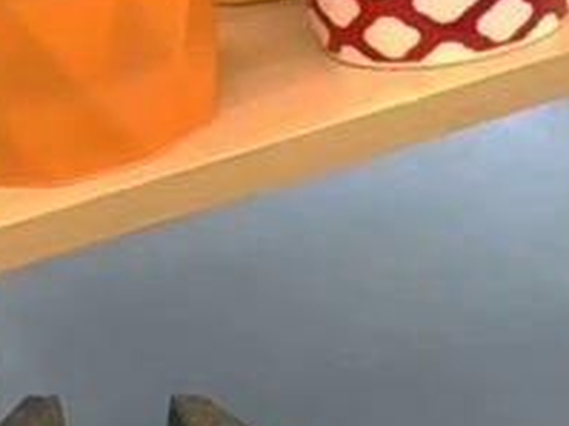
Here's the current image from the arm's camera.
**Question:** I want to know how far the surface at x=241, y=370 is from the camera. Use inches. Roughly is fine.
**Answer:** 14 inches.

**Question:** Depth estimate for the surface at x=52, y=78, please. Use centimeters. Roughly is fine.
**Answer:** That's 20 centimeters.

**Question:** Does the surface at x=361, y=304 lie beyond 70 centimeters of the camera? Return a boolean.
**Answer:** false

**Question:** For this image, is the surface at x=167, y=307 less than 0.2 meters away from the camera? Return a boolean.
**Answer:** false

